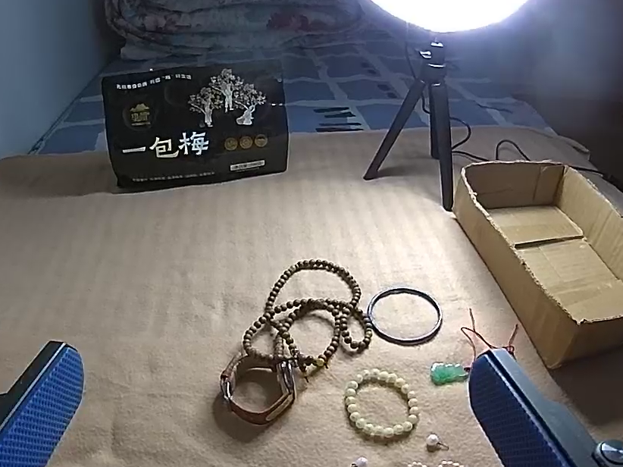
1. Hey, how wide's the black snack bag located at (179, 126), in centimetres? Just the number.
15.1
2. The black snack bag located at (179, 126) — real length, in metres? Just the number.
0.233
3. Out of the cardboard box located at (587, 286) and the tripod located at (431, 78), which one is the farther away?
tripod
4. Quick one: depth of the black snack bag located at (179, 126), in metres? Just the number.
0.579
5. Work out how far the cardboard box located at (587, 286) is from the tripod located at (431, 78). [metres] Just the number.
0.303
